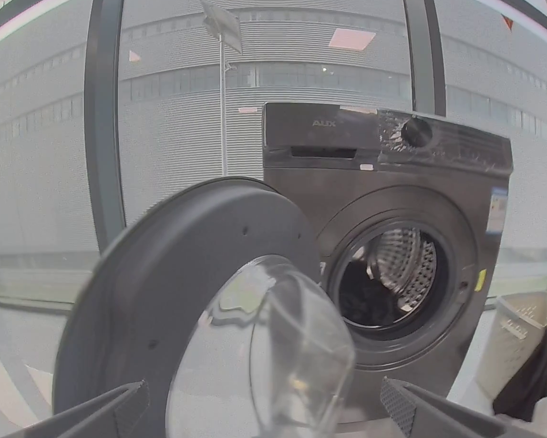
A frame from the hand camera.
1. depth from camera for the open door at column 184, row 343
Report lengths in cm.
17.0 cm
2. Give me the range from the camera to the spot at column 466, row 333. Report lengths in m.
0.532 m
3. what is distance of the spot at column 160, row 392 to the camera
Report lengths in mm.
147 mm
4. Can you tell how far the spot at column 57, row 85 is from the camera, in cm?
93.2 cm
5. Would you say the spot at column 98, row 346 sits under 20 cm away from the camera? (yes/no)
Yes
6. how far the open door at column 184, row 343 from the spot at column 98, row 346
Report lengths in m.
0.067 m
